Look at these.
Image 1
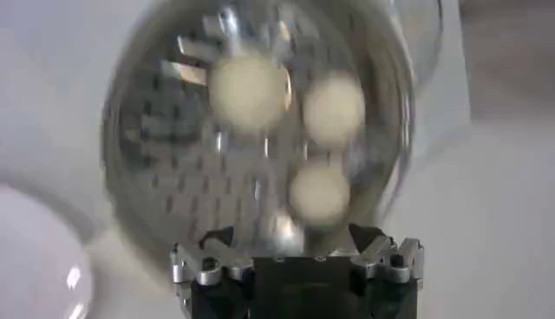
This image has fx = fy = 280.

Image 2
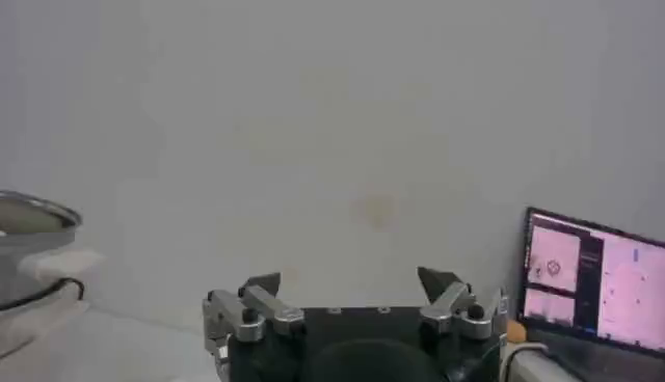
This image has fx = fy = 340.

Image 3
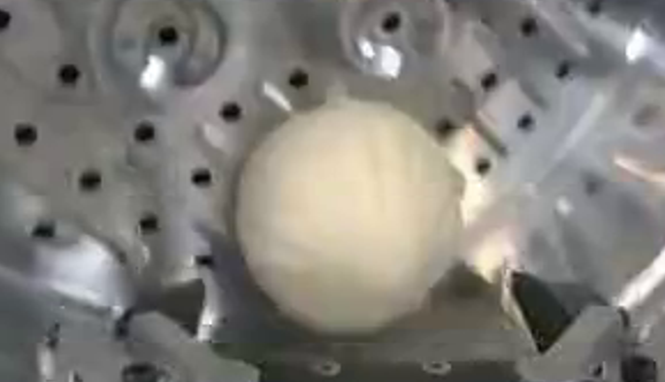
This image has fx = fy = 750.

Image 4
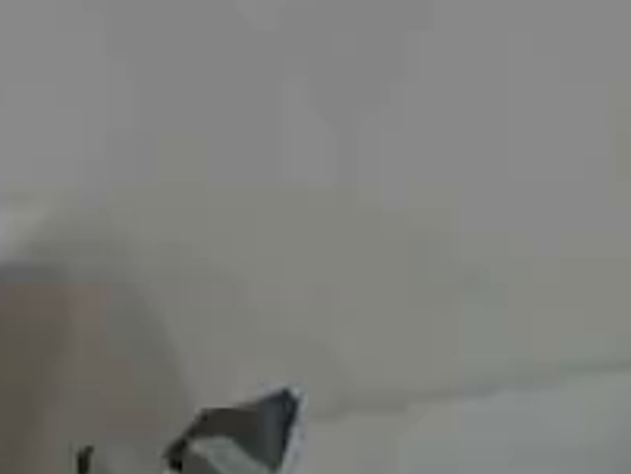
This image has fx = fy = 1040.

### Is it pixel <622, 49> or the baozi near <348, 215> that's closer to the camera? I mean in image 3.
The baozi near <348, 215>.

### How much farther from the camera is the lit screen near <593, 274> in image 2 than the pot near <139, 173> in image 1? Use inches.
17.6 inches.

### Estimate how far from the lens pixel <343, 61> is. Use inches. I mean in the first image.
Around 12.9 inches.

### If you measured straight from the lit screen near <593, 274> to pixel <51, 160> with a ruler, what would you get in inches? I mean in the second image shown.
Around 43.5 inches.

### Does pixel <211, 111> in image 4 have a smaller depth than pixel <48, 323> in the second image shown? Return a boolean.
False

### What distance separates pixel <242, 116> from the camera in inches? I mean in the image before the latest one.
Around 9.3 inches.

